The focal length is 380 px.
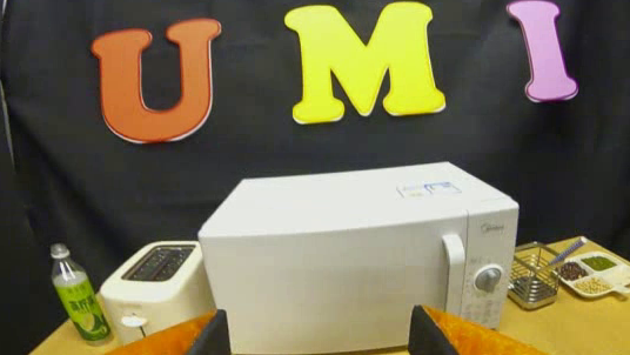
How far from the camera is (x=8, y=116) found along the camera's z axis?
26.50 inches

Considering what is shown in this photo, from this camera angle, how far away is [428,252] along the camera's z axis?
41.5 cm

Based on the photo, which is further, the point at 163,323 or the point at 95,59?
the point at 95,59

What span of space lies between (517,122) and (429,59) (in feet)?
0.868

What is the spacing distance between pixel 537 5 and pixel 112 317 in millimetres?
1112

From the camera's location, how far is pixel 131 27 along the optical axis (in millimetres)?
706

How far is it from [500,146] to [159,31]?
0.817m

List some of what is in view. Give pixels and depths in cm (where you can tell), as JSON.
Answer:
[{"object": "green bottle", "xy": [82, 297], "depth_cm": 47.0}, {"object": "white microwave oven", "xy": [347, 256], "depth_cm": 41.9}, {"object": "white toaster", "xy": [154, 288], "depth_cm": 43.4}, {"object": "small wire basket", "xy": [534, 275]}]

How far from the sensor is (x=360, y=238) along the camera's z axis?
412 mm

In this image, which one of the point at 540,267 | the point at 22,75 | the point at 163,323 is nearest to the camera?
the point at 163,323

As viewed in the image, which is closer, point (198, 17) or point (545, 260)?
point (545, 260)

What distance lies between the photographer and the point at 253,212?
47.8 cm

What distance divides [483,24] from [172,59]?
71.2 cm

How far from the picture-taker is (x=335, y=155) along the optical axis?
2.589ft

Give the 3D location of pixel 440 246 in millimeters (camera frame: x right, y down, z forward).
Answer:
(144, 93, 413)

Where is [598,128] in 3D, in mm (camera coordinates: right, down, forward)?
(713, -123, 741)

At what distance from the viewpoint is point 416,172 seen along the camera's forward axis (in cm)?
60.9

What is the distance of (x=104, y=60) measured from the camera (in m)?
0.710
